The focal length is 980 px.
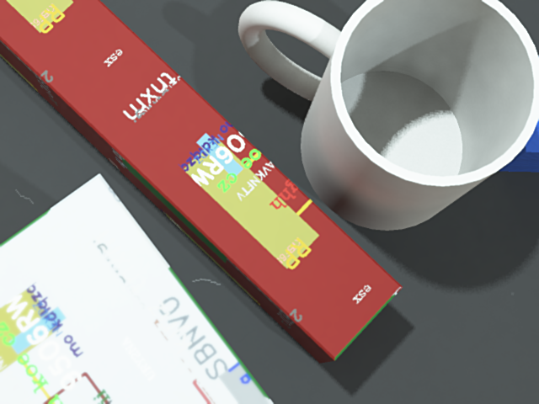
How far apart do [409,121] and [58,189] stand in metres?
0.147

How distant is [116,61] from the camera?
1.190 feet

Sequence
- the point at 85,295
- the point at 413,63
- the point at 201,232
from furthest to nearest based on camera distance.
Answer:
the point at 413,63, the point at 201,232, the point at 85,295

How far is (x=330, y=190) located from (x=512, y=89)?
80mm

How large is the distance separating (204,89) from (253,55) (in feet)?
0.131

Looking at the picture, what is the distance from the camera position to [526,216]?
40.9cm

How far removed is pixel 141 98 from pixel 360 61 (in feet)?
0.294

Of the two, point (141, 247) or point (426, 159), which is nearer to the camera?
point (141, 247)

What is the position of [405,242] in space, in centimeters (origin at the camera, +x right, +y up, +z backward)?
(5.6, -1.7, -40.4)

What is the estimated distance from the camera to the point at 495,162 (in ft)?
1.037

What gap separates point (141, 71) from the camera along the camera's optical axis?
363 millimetres

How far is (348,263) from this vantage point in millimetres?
356

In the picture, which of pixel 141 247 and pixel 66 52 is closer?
pixel 141 247

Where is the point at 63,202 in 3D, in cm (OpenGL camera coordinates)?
(-5.0, 0.0, -23.9)

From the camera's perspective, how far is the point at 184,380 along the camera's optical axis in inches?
9.19

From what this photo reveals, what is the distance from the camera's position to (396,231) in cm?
40.4

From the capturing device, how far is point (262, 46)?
371 millimetres

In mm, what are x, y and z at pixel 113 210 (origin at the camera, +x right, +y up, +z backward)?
(-38, -2, -240)

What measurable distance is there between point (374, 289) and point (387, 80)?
0.101m

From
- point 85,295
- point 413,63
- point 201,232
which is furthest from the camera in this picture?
point 413,63

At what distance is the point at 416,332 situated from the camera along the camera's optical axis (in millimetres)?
397

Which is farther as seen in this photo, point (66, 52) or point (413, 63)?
point (413, 63)

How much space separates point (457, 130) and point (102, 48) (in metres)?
0.150
